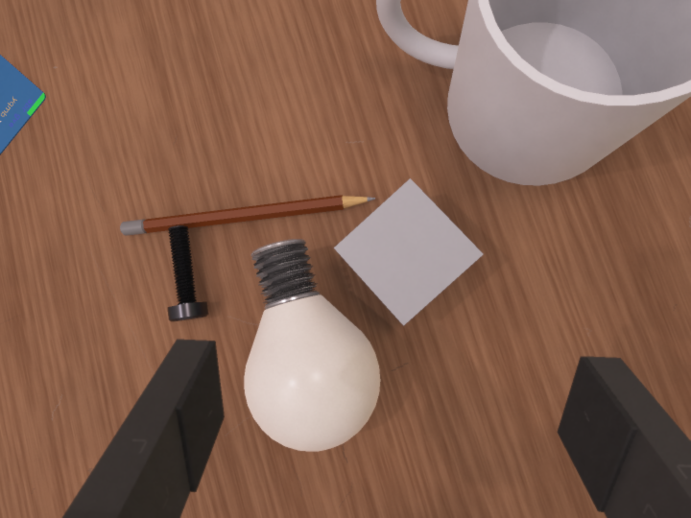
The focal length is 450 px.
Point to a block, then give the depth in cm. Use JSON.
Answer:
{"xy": [408, 251], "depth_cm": 17.9}

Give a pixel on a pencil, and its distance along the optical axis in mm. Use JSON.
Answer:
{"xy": [243, 214], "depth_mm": 226}

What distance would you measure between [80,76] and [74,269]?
4.34 inches

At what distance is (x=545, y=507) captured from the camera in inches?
7.97

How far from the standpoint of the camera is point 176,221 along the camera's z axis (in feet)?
0.76

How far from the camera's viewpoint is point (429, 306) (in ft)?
0.71

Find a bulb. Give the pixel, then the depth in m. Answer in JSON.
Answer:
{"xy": [306, 358], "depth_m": 0.167}

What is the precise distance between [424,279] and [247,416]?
118 millimetres

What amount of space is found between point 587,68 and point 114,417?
295mm

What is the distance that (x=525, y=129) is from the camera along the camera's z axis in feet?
0.52

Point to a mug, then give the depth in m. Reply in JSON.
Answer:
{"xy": [569, 49], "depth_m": 0.216}

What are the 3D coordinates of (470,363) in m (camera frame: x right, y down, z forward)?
(0.060, 0.050, 0.212)

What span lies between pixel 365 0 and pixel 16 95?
20.6cm

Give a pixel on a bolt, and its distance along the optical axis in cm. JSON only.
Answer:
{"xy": [183, 278], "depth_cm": 22.1}

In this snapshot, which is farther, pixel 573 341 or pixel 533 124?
pixel 573 341

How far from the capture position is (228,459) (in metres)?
0.22

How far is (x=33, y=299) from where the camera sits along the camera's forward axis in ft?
0.81

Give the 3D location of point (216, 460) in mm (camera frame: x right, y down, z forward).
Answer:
(-65, 102, 224)

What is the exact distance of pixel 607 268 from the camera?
8.20 inches

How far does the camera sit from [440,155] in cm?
22.3

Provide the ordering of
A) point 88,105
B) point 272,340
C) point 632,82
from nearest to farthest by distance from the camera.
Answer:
point 272,340 < point 632,82 < point 88,105
